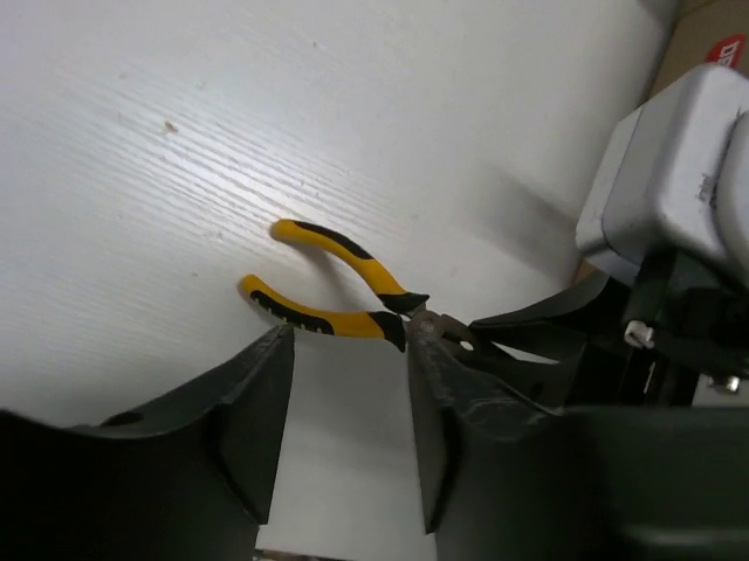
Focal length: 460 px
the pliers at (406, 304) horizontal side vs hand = right
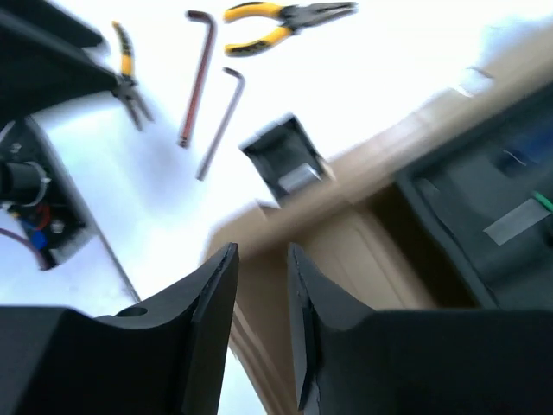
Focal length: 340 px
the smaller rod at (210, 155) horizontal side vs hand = left
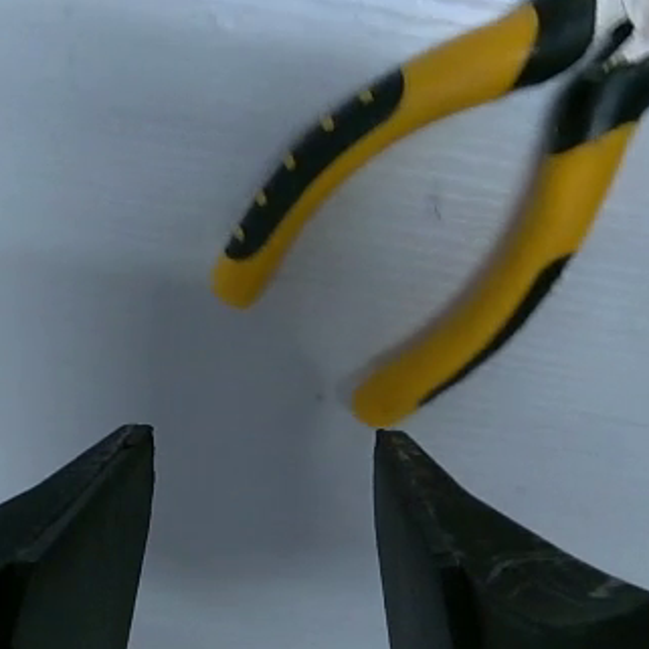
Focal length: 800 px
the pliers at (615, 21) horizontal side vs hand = right
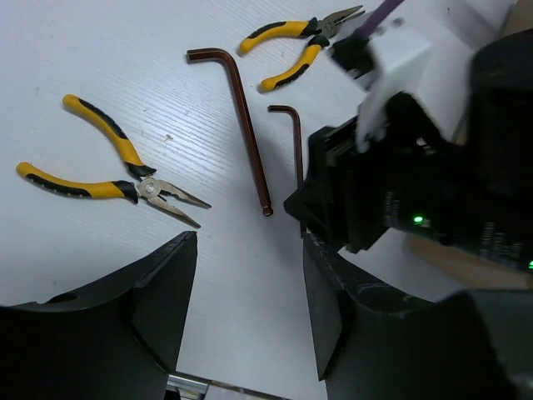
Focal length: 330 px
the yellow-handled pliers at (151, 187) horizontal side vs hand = left
